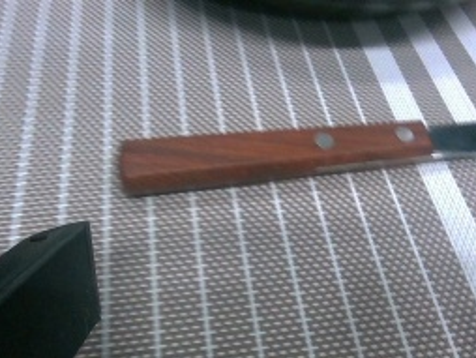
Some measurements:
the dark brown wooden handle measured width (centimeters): 1.5
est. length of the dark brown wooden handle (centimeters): 10.2
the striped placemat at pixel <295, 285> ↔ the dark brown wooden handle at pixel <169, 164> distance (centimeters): 5.1
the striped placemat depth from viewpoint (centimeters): 11.5
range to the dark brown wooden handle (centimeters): 11.9
